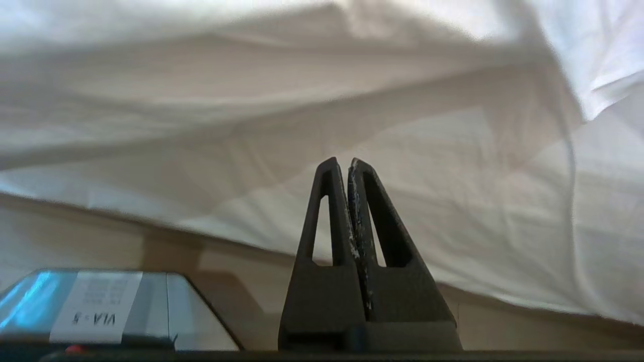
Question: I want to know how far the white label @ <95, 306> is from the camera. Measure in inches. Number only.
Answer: 20.4

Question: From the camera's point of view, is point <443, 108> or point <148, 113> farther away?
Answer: point <443, 108>

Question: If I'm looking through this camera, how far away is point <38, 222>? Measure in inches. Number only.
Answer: 31.9

